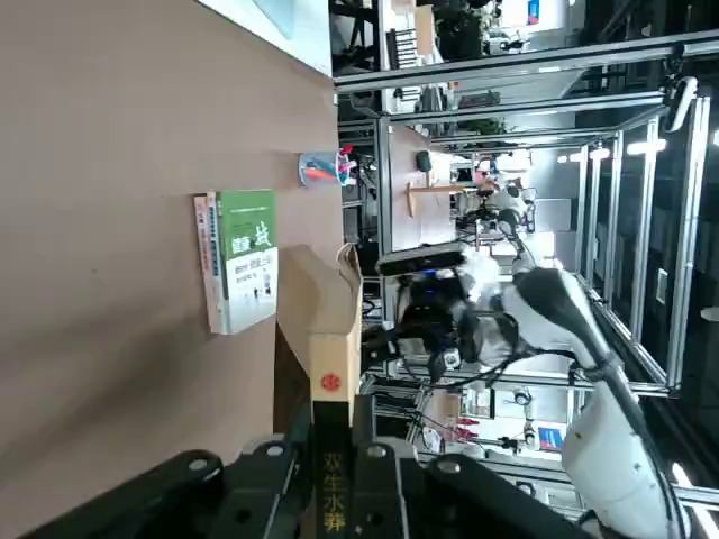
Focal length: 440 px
Question: What's the distance to the point at (227, 243) from the camera position? Measure in cm. Leave out the unit.
Answer: 70.9

Question: Distance from camera to the point at (410, 116) minus distance to the point at (627, 498): what is it? Measure in cm. Leave out the unit.
Answer: 143.6

Question: Depth of the point at (10, 165) from the viewer? Measure in cm. Leave out the unit.
Answer: 43.0

Question: Between the point at (65, 128) and the point at (384, 48), which is at greater depth?
Answer: point at (384, 48)

Question: What's the distance from my viewpoint to the point at (692, 127)? Measure in cm. Leave out the unit.
Answer: 158.2

Question: So how far is the point at (227, 243) from the point at (384, 48)? Measure in cm. Leave out the unit.
Answer: 156.4

